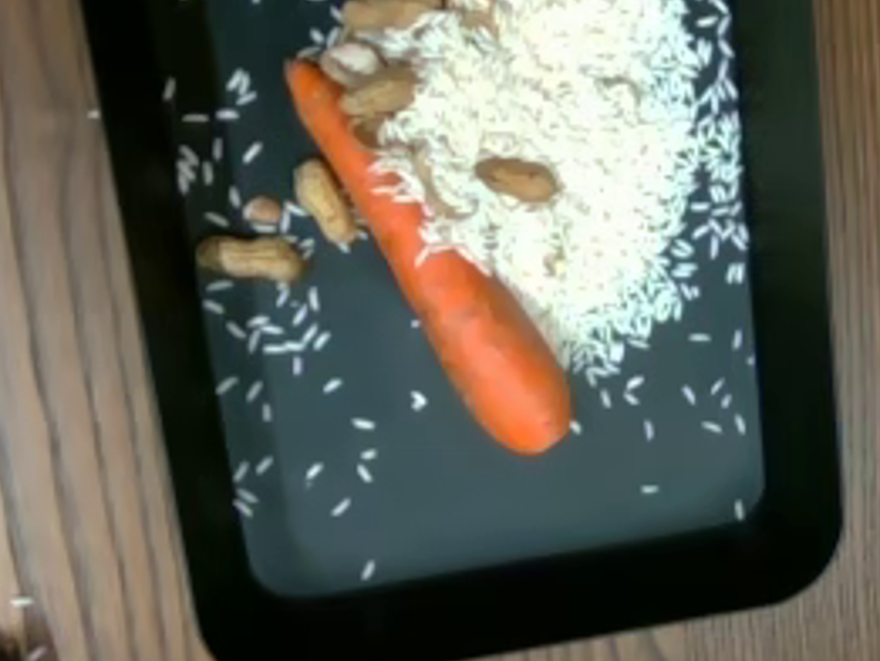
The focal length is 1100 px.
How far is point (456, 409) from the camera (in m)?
0.33
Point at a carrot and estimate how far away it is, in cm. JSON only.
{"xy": [500, 365], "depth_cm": 31.2}
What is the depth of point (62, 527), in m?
0.32
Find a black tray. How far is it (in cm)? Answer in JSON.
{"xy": [672, 517], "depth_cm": 35.5}
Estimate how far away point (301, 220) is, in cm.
31.4
